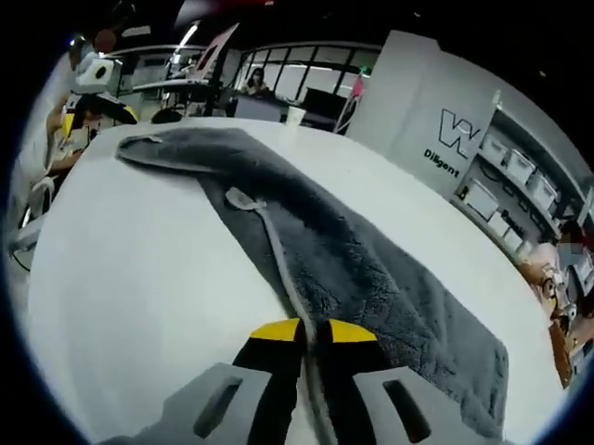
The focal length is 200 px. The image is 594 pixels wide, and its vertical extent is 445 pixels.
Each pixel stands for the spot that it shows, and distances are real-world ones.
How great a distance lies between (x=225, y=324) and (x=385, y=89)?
2928 millimetres

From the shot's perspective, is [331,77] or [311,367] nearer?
[311,367]

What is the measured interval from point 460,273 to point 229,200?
37.5 cm

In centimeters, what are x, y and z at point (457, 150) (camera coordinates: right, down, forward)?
(185.6, -99.2, 175.1)

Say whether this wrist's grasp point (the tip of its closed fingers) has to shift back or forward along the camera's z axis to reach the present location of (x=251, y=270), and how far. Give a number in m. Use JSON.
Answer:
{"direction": "forward", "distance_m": 0.023}

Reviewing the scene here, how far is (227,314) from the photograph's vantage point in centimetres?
11.4

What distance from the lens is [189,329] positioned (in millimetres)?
95

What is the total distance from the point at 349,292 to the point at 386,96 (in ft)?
9.260

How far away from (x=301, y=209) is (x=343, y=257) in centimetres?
6.7

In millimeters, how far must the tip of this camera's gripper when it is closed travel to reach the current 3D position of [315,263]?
38

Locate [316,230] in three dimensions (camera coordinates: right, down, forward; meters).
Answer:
(0.009, 0.000, 0.179)

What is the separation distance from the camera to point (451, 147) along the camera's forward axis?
179.4 centimetres

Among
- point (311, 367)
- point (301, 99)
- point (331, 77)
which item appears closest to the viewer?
point (311, 367)

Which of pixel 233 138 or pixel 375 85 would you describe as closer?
pixel 233 138

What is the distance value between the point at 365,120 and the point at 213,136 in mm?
2592

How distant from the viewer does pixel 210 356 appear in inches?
3.46

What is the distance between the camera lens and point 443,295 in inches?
7.34

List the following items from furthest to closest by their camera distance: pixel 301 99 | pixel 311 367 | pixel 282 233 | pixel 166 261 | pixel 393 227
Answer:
pixel 301 99
pixel 393 227
pixel 282 233
pixel 166 261
pixel 311 367

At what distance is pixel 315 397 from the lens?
85mm

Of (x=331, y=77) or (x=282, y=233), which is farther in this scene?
(x=331, y=77)

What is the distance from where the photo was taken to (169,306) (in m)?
0.100

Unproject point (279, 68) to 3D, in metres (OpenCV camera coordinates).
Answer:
(-0.712, -4.282, 3.813)

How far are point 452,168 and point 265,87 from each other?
3.019 metres

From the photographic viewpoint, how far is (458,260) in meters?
0.301

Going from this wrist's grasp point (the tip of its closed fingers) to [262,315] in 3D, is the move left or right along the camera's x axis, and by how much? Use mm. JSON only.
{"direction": "left", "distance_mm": 42}

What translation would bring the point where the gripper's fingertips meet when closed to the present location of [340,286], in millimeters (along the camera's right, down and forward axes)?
(13, -14, 13)

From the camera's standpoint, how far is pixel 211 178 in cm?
22.3
